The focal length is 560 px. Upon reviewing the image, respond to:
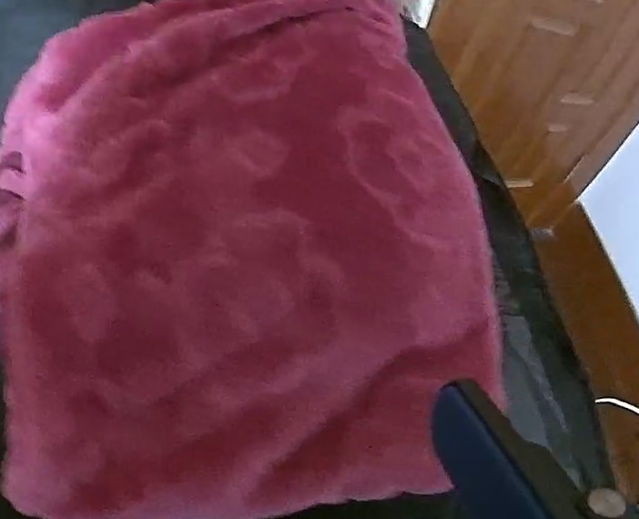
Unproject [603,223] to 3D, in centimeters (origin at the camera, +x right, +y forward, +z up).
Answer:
(71.6, 126.5, 7.4)

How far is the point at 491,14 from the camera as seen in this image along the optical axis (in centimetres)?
79.0

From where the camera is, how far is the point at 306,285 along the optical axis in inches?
9.30

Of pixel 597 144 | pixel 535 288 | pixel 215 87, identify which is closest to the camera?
pixel 215 87

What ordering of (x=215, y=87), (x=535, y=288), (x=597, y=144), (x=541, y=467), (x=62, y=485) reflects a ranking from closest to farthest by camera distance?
(x=541, y=467)
(x=62, y=485)
(x=215, y=87)
(x=535, y=288)
(x=597, y=144)

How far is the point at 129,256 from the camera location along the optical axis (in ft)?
0.732

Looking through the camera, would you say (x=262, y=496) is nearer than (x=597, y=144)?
Yes

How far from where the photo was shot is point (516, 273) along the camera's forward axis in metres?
0.356

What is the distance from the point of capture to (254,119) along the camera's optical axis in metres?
0.260

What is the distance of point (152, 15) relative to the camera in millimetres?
288

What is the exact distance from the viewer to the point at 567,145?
1.128 meters

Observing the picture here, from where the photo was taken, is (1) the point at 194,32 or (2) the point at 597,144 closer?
(1) the point at 194,32

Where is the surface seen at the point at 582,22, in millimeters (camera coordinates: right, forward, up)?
(482, 845, 395)

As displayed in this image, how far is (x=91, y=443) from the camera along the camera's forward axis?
20.1cm

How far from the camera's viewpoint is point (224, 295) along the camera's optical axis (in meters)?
0.226

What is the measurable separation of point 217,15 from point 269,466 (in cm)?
22.9

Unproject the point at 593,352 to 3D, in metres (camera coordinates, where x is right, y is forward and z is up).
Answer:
(0.707, 1.292, -0.242)

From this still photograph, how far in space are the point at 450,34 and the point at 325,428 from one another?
737 mm

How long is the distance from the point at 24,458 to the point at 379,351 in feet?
0.504

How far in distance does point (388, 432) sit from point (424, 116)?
0.161 metres

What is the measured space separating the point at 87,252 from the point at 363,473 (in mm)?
150

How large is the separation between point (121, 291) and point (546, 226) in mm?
1391

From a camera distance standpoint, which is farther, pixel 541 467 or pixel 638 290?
pixel 638 290
